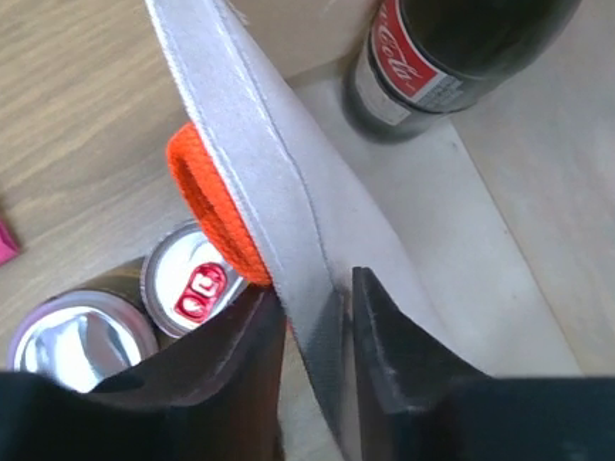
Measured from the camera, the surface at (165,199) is 361 millimeters away.
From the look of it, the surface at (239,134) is 122 millimeters from the camera.
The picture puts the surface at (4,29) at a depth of 352 millimeters.
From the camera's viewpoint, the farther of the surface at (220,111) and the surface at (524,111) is the surface at (524,111).
